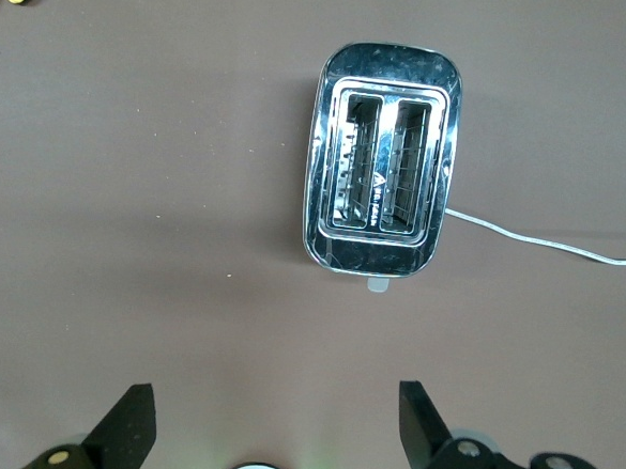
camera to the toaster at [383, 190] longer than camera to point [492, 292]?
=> Nope
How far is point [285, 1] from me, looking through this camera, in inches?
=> It's about 22.9 inches away.
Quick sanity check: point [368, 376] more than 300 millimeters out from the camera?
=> Yep
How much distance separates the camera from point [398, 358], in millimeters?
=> The camera is 675 millimeters from point [398, 358].
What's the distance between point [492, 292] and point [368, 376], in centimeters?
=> About 24.1 centimeters apart.
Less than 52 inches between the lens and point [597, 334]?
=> Yep
